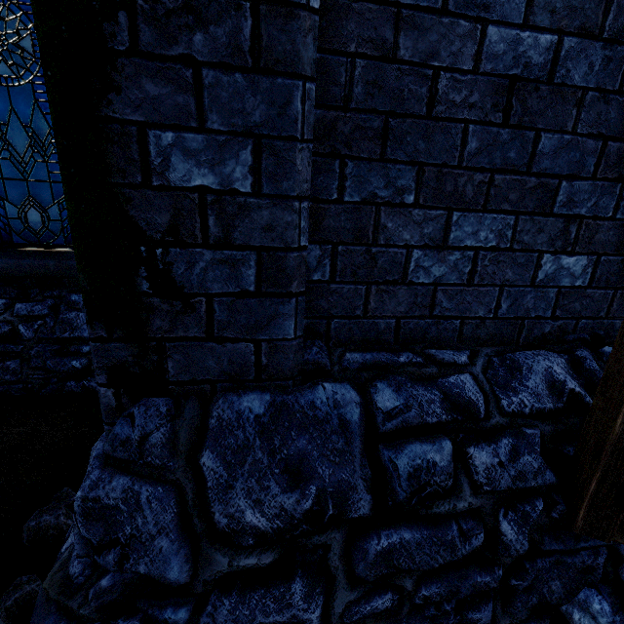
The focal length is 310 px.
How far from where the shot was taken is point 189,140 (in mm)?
1028

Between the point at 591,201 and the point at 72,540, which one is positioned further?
the point at 591,201

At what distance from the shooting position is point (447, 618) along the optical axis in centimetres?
138

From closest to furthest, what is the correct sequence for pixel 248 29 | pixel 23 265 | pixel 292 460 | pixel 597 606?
pixel 248 29
pixel 292 460
pixel 597 606
pixel 23 265

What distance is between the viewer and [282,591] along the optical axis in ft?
3.70

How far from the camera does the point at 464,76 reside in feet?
4.45

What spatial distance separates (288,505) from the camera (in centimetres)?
114

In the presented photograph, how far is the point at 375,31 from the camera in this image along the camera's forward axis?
126 cm

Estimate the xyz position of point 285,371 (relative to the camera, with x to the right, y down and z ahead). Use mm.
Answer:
(-115, 257, 1339)

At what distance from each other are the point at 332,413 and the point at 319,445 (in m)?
0.14

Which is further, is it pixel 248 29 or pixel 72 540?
pixel 72 540

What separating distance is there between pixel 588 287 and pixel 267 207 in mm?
1875

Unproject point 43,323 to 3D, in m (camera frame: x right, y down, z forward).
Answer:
(-3.35, 0.14, 3.89)

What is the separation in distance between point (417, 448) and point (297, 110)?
53.9 inches

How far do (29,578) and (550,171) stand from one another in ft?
12.3

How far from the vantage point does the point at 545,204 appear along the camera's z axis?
1.59 m

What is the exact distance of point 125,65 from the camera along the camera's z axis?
3.10 ft

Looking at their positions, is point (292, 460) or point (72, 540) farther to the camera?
point (72, 540)

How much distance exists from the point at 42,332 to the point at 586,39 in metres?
5.36

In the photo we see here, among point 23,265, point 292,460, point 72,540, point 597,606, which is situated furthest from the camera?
point 23,265

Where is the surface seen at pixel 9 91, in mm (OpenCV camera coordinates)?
(-3569, -2603, 3678)

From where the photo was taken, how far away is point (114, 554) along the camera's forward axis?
42.7 inches

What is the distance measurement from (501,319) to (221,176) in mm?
1625
